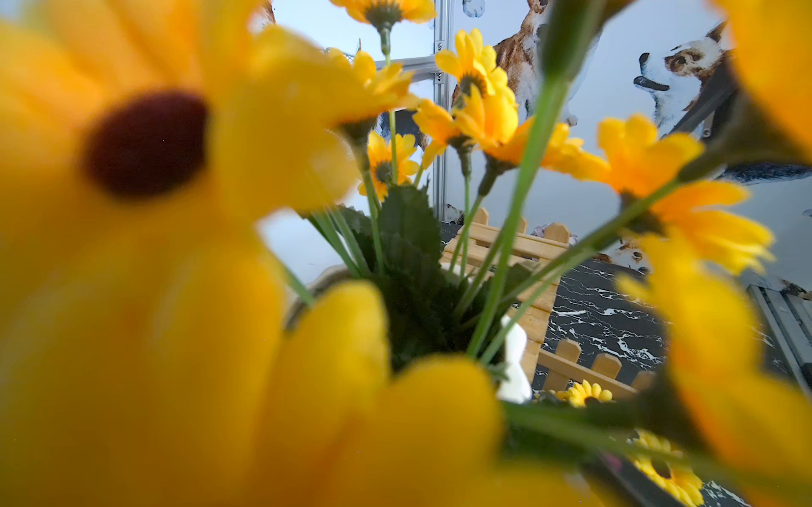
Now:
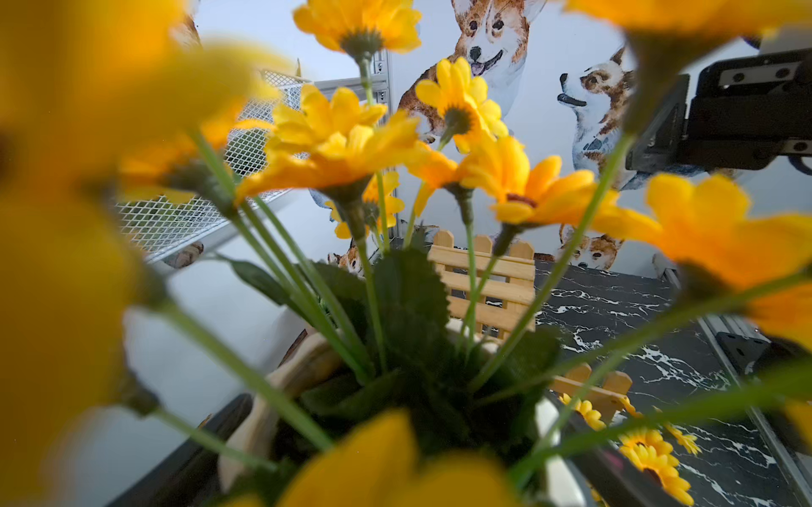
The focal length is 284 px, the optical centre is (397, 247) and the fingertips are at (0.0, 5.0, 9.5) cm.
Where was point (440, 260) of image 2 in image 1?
[472, 234]
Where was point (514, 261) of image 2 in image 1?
[547, 243]
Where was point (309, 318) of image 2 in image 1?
[330, 241]
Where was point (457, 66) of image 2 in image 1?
[471, 36]
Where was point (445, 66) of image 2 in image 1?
[461, 36]
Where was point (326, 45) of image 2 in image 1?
[354, 17]
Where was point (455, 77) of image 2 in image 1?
[469, 46]
